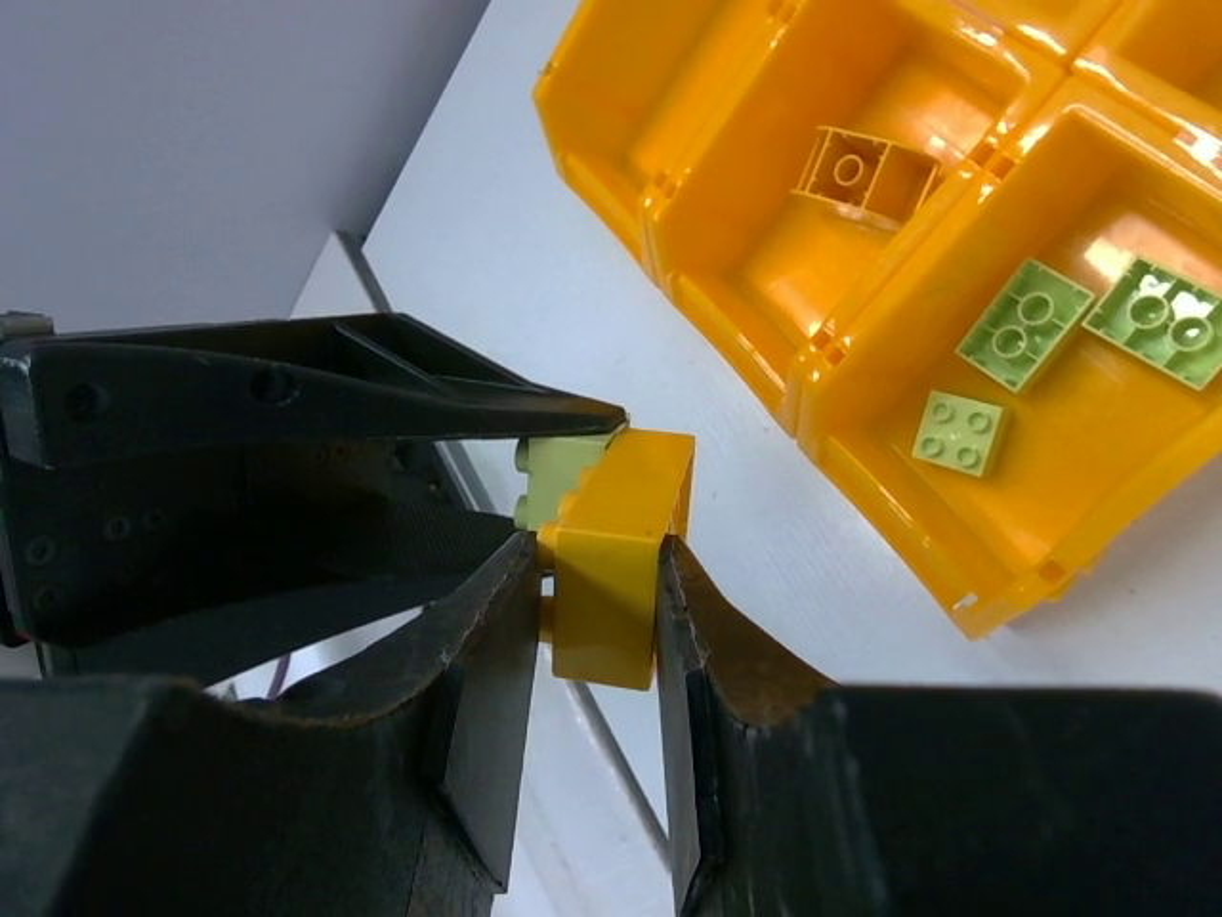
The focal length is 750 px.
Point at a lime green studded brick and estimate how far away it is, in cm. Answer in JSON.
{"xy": [961, 428], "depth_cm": 32.6}
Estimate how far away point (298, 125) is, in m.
0.615
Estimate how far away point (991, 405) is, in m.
0.318
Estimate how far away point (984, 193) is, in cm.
26.6
